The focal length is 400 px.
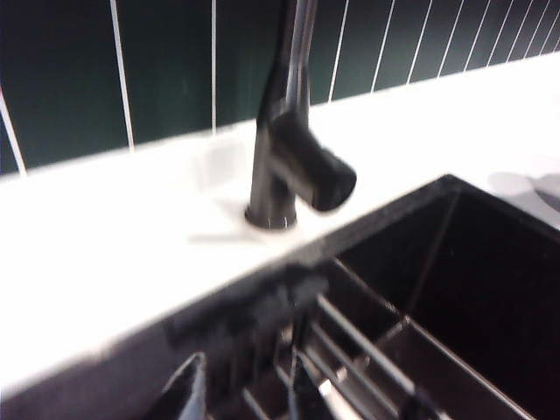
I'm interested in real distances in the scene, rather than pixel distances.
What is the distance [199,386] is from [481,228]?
0.42 meters

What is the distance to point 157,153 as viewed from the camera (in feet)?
1.09

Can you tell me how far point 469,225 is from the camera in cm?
44.5

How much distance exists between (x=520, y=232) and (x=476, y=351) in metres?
0.17

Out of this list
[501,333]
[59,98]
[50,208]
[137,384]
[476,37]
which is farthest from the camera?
[476,37]

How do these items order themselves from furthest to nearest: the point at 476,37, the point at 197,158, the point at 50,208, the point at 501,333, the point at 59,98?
the point at 476,37, the point at 501,333, the point at 197,158, the point at 50,208, the point at 59,98

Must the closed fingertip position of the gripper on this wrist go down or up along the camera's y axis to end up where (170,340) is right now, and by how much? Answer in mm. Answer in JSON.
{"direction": "down", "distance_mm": 42}

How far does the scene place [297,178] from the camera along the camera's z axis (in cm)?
27.7

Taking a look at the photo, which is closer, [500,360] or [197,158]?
[197,158]

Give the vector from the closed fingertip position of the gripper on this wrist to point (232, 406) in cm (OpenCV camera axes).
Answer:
(-3.1, 10.5, 19.7)

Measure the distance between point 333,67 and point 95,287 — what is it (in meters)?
0.32

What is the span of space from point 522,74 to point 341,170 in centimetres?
65.8

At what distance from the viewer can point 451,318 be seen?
1.634 feet

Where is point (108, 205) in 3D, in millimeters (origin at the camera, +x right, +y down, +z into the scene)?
(-145, -5, 323)

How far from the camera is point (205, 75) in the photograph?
33.3 cm

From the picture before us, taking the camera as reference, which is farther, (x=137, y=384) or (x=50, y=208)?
(x=50, y=208)

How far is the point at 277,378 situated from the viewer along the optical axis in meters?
0.32

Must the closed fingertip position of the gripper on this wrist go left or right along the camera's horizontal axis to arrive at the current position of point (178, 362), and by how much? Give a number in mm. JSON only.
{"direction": "left", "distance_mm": 55}

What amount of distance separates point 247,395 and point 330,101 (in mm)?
323

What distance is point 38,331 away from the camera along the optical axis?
0.804ft

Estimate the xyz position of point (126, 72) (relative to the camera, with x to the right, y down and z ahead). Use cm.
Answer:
(-11.7, -10.1, 29.0)

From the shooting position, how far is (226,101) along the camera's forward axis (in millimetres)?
362

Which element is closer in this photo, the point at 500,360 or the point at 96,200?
the point at 96,200

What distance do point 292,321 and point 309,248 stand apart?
6.8 centimetres

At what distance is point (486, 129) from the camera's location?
599mm

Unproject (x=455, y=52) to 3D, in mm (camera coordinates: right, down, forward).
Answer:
(247, -233, 587)

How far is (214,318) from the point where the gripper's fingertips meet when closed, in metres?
0.17
